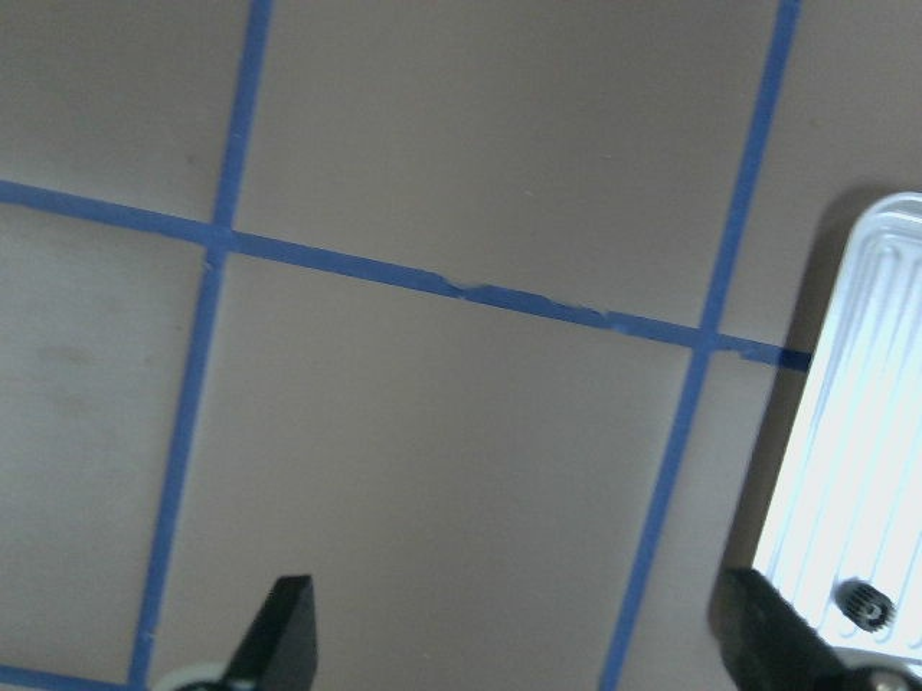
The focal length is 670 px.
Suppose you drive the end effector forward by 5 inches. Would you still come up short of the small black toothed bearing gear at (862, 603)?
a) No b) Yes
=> b)
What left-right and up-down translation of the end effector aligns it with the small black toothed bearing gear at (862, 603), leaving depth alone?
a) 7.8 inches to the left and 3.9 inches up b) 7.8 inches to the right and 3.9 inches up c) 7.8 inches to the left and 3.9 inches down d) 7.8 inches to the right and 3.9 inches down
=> d)
